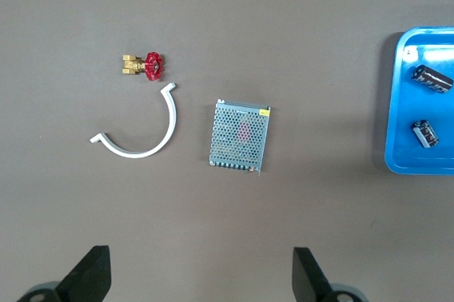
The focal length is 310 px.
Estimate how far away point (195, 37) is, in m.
0.581
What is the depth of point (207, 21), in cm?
57.4
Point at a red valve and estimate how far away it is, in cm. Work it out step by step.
Pixel: (153, 60)
Endpoints: (154, 52), (154, 80)
Apparent size = 80 − 52 = 28 px
True size ≈ 4.9 cm
Distance = focal length × true size / apparent size = 310 × 4.9 / 28 = 54.2 cm
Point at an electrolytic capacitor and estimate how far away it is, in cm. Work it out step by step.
Pixel: (423, 75)
Endpoints: (414, 70), (450, 88)
Apparent size = √((450 − 414)² + (88 − 70)²) = 40 px
True size ≈ 7.0 cm
Distance = focal length × true size / apparent size = 310 × 7.0 / 40 = 54.2 cm
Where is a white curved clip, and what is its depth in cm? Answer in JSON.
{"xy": [101, 137], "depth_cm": 60.3}
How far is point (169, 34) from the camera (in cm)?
58.2
